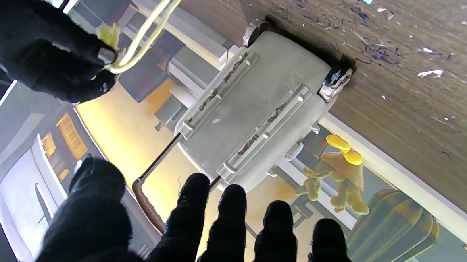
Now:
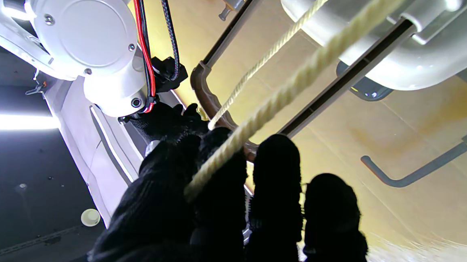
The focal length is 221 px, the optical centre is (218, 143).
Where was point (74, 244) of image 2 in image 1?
out of view
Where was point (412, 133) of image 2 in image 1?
[265, 207]
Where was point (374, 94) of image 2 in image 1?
hidden
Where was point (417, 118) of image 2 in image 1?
[266, 199]
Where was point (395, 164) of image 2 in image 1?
[259, 227]
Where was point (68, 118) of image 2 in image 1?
[7, 193]
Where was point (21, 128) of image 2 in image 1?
out of view
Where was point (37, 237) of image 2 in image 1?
out of view
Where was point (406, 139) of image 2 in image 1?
[262, 212]
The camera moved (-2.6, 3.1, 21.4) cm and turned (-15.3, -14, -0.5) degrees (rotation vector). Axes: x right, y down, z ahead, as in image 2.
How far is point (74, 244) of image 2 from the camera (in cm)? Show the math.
Same point in image 1: out of view, so can't triangulate
Estimated depth: about 168.5 cm
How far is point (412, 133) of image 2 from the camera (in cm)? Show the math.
Same point in image 1: (265, 207)
Lens distortion: small
Without the rotation = (265, 207) rotated by (15.3, 14, 0.5) degrees = (322, 149)
Disparity in x = 322 - 412 = -90 px
Pixels from centre = 322 - 218 = 104 px
Depth = (focal length * move right - pixels from centre * move ahead) / disparity = (221 * (-2.6) - 104 * 21.4) / (-90) = (-574.6 - 2225.6) / (-90) = -2800.2 / (-90) = 31.1 cm
